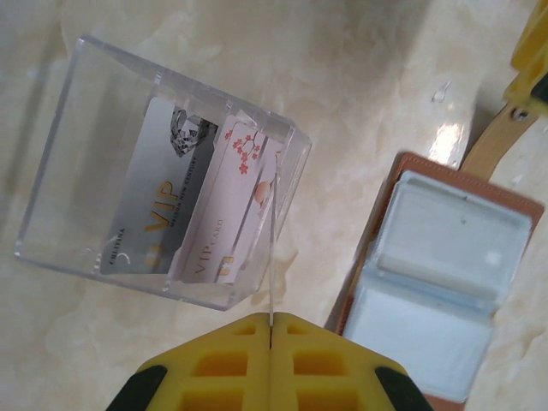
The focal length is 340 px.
- Estimate how far from the lens the thin credit card at pixel (272,275) is.
[A] 0.219m
[B] 0.113m
- A
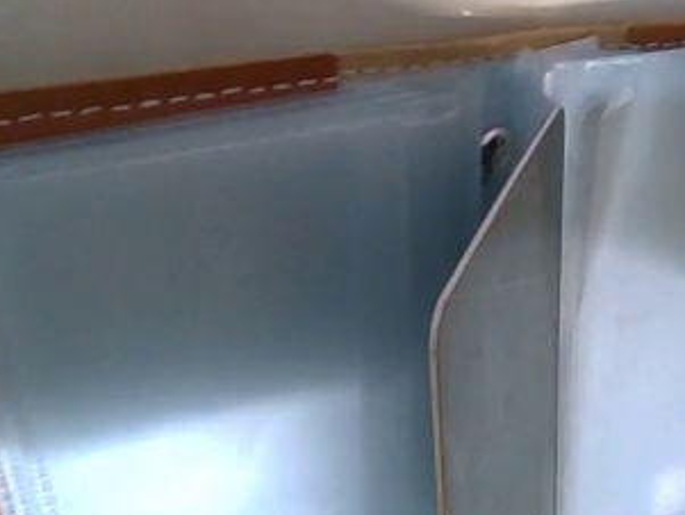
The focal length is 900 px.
- Estimate how far from the lens pixel (23,162) is.
[A] 0.164m
[B] 0.062m
[C] 0.101m
- C
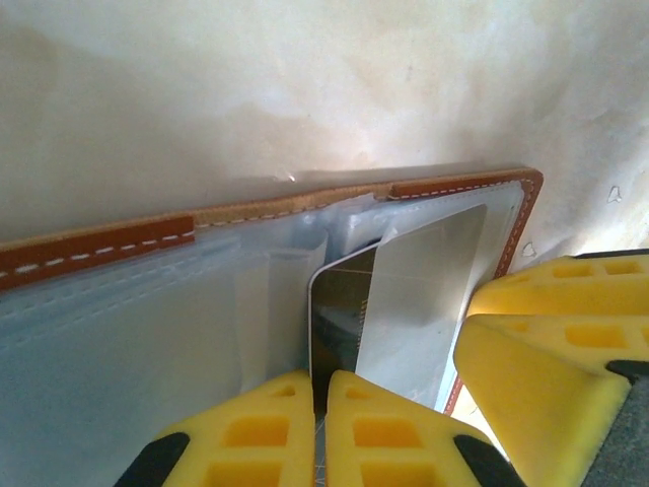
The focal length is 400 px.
- Estimate how far from the lens the dark card at pixel (339,304) is.
[A] 0.083m
[B] 0.219m
[C] 0.051m
[D] 0.135m
- A
